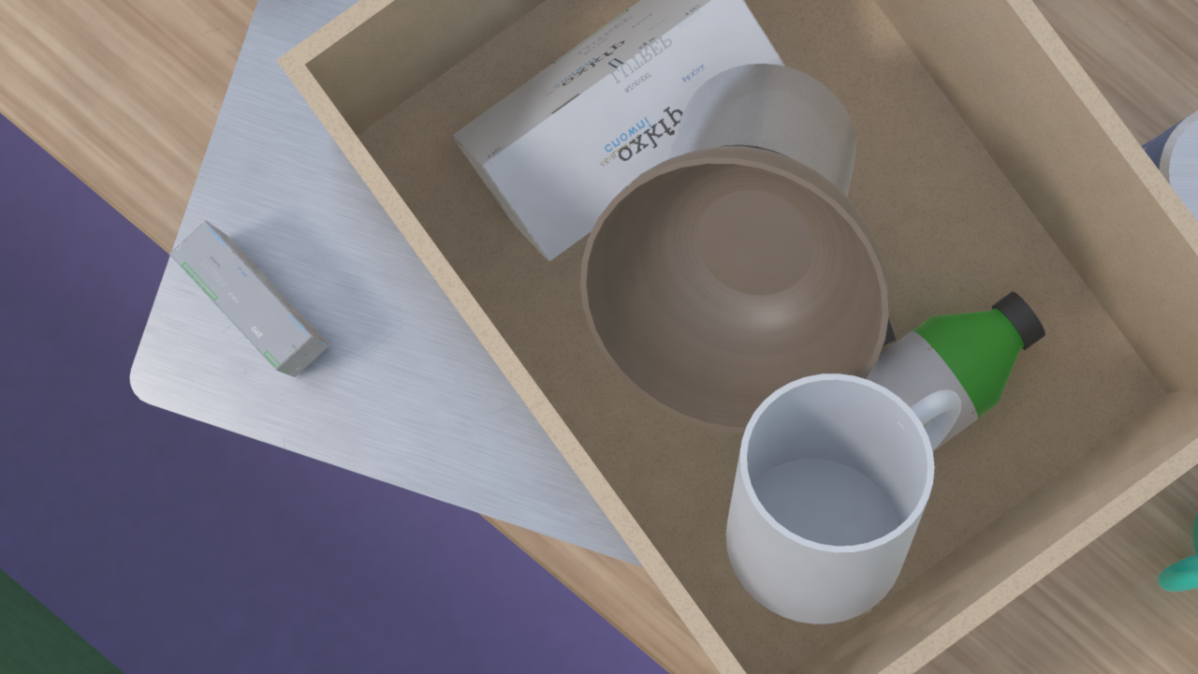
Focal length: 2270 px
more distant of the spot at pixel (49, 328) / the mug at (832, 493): The spot at pixel (49, 328)
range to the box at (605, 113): 1.17 m
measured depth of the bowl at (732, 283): 1.12 m
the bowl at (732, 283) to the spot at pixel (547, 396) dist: 0.18 m
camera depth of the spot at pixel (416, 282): 1.27 m
